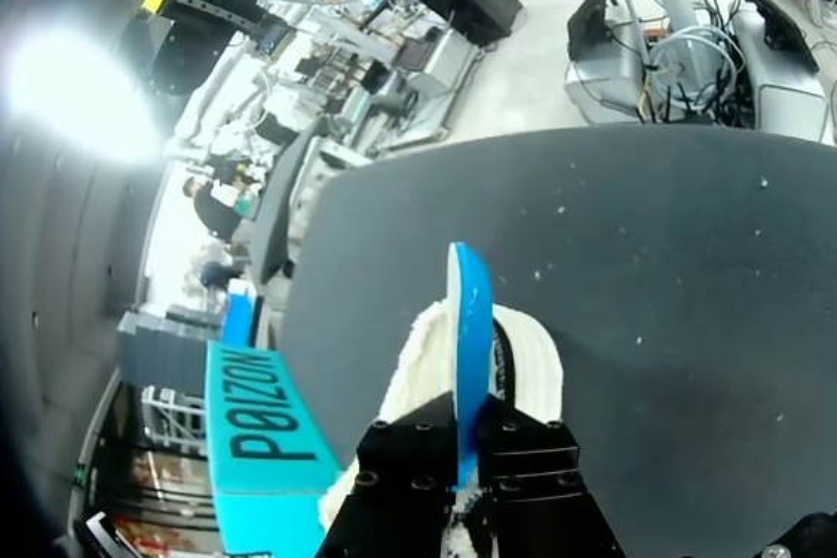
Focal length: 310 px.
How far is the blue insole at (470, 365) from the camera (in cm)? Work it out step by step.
True size ≈ 1.3 cm
Edge pixels: (454, 366), (491, 364)
Apparent size = √((491 − 454)² + (366 − 364)²) = 37 px
Depth = focal length × true size / apparent size = 310 × 1.3 / 37 = 10.9 cm
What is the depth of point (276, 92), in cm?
260.8
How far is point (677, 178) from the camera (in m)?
0.136
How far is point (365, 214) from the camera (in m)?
0.384
